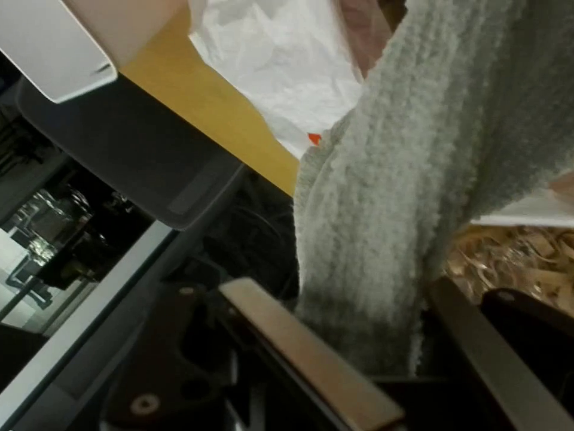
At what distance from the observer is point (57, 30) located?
53.2cm

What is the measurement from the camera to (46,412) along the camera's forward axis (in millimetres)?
2585

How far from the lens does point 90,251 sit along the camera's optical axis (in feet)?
12.825

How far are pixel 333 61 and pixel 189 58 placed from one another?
42.2 cm

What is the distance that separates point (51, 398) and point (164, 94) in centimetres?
249.8

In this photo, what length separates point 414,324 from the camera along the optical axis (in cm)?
11.6

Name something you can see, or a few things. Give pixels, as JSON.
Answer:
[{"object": "towel", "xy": [396, 204]}]

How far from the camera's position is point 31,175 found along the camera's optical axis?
3.923 meters

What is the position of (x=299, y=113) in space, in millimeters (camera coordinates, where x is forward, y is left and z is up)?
(384, -11, 89)

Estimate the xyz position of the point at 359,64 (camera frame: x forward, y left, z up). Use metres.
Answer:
(0.342, -0.056, 0.116)

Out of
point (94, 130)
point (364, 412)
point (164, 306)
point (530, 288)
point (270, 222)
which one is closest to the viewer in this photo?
point (364, 412)

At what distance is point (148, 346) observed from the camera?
0.099m

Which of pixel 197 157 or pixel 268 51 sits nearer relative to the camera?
pixel 268 51

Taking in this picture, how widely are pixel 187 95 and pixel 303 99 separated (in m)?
0.482

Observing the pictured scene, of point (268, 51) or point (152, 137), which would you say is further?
point (152, 137)

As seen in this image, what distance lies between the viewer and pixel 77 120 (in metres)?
0.926

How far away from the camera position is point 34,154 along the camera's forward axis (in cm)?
386.0

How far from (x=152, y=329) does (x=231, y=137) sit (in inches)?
29.20
